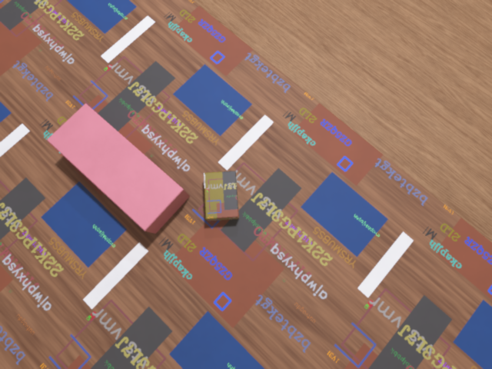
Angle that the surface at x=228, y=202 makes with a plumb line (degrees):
90
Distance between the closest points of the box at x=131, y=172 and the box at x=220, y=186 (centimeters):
2.0
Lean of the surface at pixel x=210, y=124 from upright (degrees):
90
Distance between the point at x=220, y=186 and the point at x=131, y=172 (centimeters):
10.0
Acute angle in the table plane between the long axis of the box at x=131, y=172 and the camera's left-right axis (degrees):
41
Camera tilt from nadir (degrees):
13
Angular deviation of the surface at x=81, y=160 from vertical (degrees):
90
